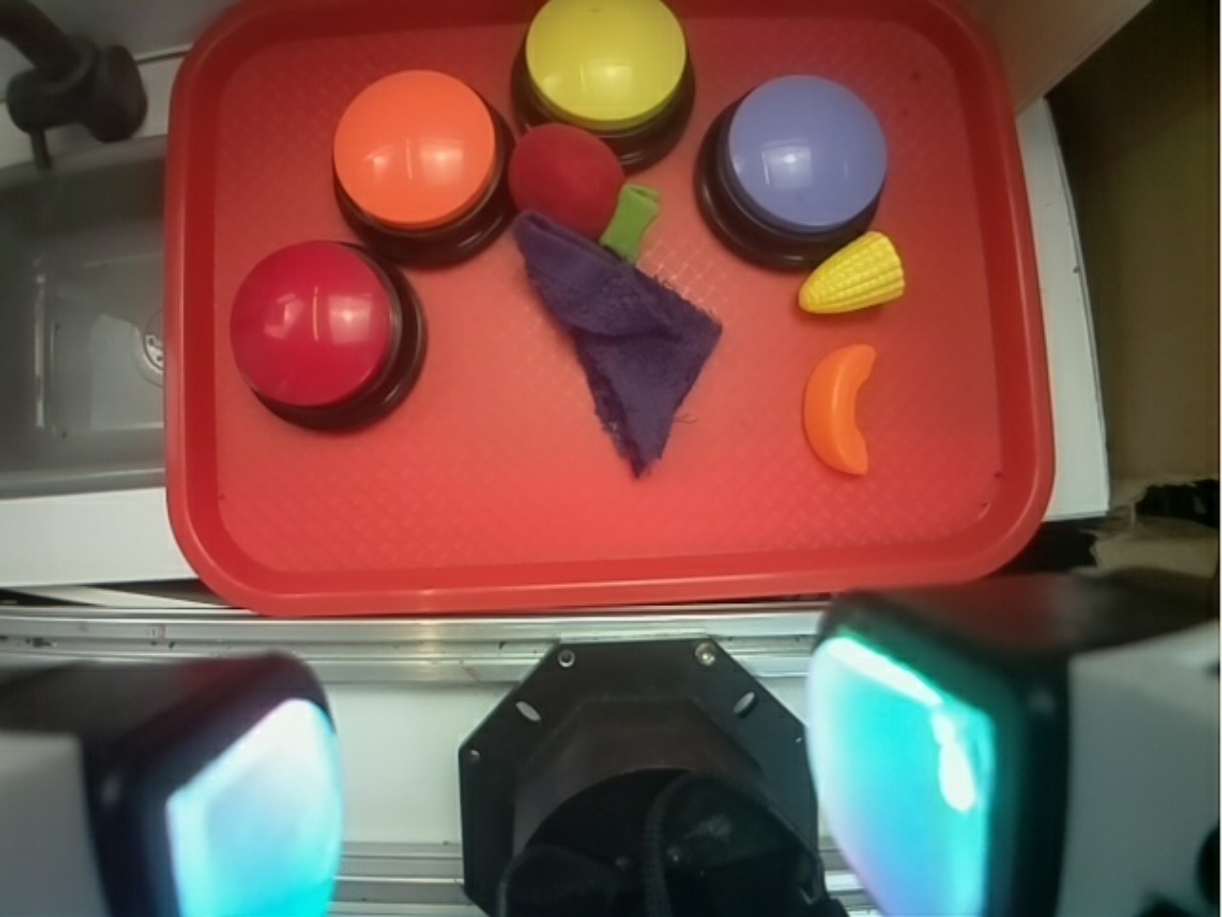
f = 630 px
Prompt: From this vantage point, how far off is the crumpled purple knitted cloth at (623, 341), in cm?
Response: The depth is 27.3 cm.

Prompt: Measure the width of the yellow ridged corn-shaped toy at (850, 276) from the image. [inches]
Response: Maybe 1.0 in.

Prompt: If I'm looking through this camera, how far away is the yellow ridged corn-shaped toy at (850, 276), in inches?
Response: Depth: 10.7 in.

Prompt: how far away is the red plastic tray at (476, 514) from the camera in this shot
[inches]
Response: Its depth is about 11.4 in.

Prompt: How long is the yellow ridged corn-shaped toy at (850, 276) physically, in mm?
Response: It comes to about 46 mm.

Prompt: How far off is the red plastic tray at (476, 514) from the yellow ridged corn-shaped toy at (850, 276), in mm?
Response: 197 mm or so.

